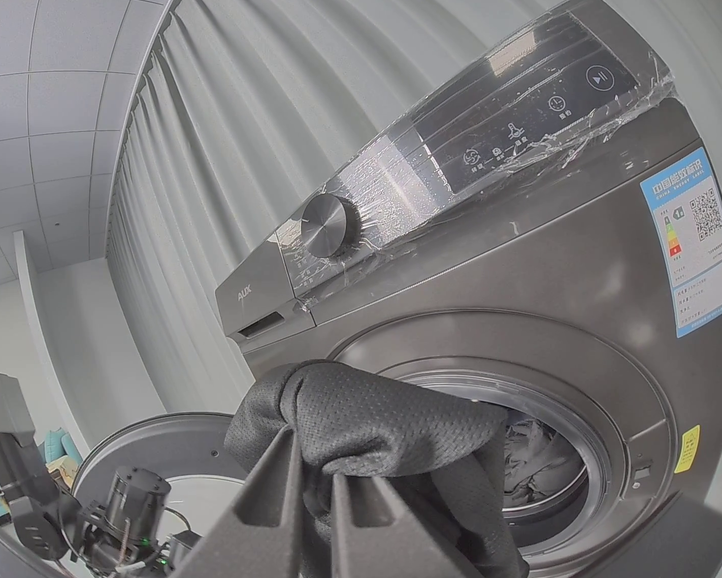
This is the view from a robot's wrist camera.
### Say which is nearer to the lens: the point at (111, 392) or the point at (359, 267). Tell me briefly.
The point at (359, 267), by the look of it.

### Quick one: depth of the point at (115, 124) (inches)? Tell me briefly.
Depth: 58.2 inches.

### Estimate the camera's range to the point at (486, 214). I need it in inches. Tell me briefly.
Approximately 7.0 inches.

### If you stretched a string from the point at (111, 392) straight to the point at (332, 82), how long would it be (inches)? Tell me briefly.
About 167.1 inches.

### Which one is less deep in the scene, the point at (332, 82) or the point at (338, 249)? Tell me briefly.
It's the point at (338, 249).

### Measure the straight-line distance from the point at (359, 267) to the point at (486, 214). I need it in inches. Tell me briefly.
The distance is about 4.5 inches.

